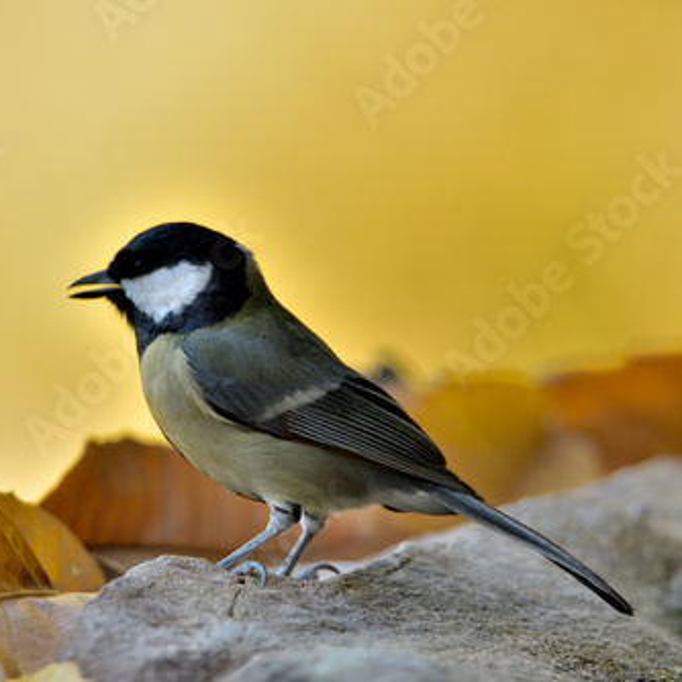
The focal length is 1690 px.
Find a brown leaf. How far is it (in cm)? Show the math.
Position in the image: (150, 501)
Endpoints: (52, 491), (266, 521)
Span in the image = √((266 - 52)² + (521 - 491)²) = 216 px
Real span ≈ 4.8 cm
Depth = focal length · real span / span in the image = 1690 · 4.8 / 216 = 37.6 cm
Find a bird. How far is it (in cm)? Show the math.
Position in the image: (278, 399)
Endpoints: (107, 268), (629, 611)
Span in the image = √((629 - 107)² + (611 - 268)²) = 625 px
Real span ≈ 13.4 cm
Depth = focal length · real span / span in the image = 1690 · 13.4 / 625 = 36.2 cm
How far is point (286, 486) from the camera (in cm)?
35.7
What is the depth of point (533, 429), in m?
0.463
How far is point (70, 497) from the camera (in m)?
0.360
